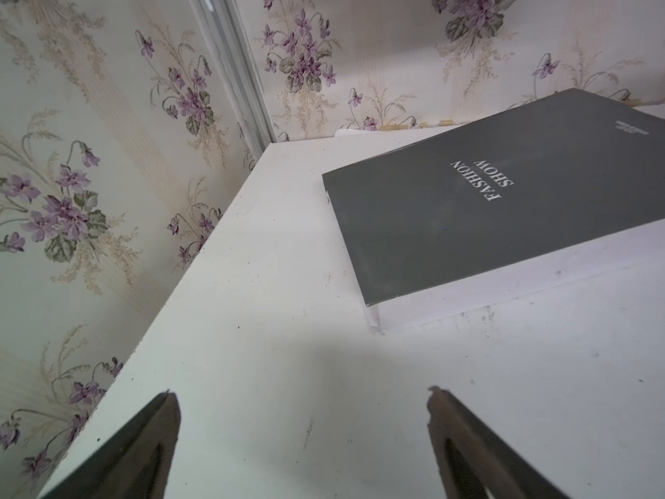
Relative to my gripper, is the dark grey book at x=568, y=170 on the left or the right? Reply in plain English. Answer: I'm going with right.
How far past the fingertips, in the pointing direction, is the dark grey book? Reply in plain English. Answer: 155 mm more.
In the hand cam, gripper up or down to aim squarely at the dark grey book? Reply in plain English. Answer: Should be up.
